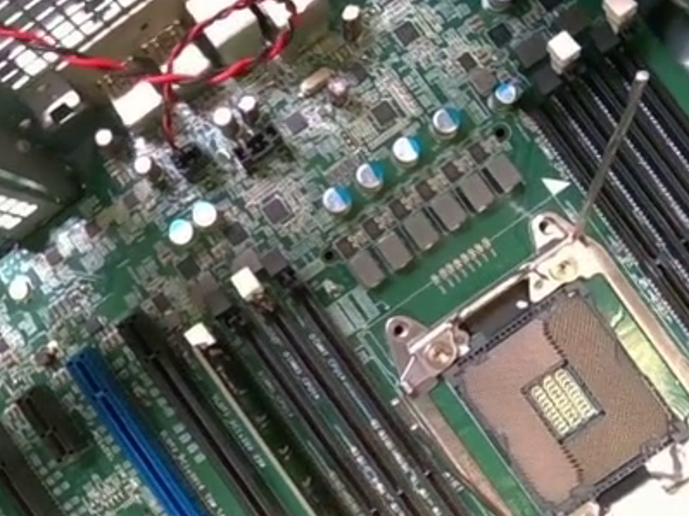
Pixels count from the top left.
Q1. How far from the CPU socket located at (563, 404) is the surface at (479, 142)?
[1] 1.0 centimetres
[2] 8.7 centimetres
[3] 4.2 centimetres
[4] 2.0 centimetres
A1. [2] 8.7 centimetres

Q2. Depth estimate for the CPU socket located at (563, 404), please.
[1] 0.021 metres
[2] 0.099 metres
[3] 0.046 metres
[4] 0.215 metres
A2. [4] 0.215 metres

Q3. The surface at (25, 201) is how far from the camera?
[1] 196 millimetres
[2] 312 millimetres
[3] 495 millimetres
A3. [1] 196 millimetres

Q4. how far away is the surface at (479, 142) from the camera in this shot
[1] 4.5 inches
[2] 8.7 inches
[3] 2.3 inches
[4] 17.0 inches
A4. [2] 8.7 inches

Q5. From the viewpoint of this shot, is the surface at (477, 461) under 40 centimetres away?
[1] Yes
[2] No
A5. [1] Yes

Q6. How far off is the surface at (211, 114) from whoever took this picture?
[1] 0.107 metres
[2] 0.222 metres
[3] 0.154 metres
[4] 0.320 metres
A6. [2] 0.222 metres

